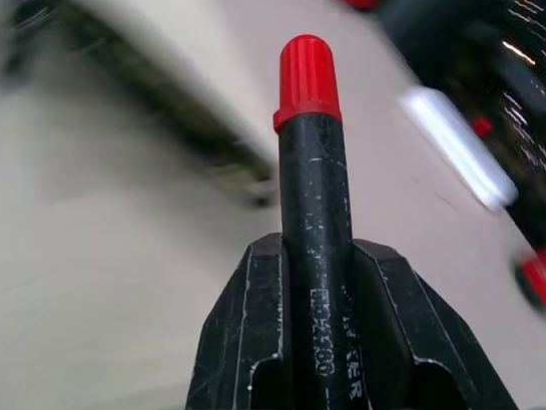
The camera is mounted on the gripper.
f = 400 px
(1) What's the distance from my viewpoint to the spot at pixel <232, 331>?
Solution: Estimated at 6.3 centimetres.
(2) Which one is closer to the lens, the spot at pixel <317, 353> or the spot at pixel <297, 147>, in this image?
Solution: The spot at pixel <317, 353>.
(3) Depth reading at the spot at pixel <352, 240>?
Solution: 9.3 centimetres.
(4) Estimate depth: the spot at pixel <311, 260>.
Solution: It's 8.5 centimetres away.
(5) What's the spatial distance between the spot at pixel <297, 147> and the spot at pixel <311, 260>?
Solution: 3.1 centimetres
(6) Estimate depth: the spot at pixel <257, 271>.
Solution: That's 7.6 centimetres.
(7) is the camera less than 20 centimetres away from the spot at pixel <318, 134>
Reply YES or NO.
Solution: YES
